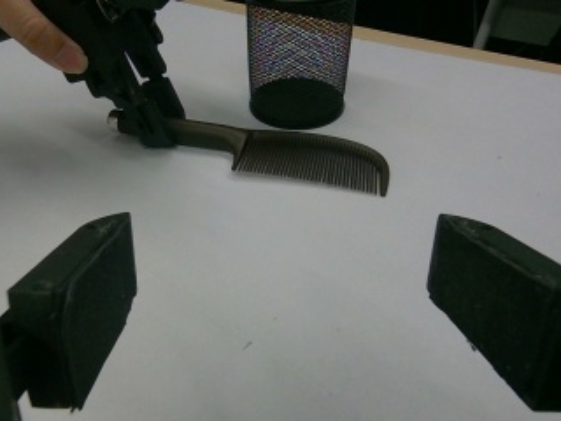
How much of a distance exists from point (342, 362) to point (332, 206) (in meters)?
0.102

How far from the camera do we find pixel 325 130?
0.312 m

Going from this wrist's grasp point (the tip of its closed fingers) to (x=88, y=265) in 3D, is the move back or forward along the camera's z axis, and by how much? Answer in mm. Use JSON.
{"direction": "back", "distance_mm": 45}

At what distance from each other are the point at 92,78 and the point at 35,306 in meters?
0.207

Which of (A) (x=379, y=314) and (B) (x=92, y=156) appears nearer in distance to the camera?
(A) (x=379, y=314)

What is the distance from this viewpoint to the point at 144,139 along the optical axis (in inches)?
11.16

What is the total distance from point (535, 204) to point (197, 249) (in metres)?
0.212

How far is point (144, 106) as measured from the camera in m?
0.263

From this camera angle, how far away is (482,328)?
0.083m

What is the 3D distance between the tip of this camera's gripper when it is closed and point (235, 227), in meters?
0.124

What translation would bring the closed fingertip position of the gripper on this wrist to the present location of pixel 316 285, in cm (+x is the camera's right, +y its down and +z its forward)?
(1.9, 3.3, 9.2)

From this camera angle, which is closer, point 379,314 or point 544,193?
point 379,314

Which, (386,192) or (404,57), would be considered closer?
(386,192)

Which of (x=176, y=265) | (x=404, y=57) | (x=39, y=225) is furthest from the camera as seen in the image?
(x=404, y=57)

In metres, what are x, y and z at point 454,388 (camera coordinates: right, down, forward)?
(0.073, 0.076, 0.168)

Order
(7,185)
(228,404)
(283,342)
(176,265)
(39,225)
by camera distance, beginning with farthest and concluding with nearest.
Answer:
(7,185) > (39,225) > (176,265) > (283,342) > (228,404)

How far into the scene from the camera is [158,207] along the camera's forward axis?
0.803 ft

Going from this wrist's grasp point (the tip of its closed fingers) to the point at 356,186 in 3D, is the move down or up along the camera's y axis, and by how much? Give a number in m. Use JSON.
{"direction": "up", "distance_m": 0.022}

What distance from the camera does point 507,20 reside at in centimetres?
144.6

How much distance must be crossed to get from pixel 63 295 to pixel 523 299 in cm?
8.1

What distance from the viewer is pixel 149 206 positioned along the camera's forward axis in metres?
0.245

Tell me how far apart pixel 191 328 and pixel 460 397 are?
0.398 feet

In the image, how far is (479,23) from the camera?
5.388 ft

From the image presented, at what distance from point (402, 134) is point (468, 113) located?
0.069 metres

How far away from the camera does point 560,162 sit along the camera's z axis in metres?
0.283

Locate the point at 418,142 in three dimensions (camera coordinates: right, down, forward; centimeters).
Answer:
(10.4, -5.2, 30.0)

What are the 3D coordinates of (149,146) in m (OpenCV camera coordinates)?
(-0.102, -0.050, 0.288)
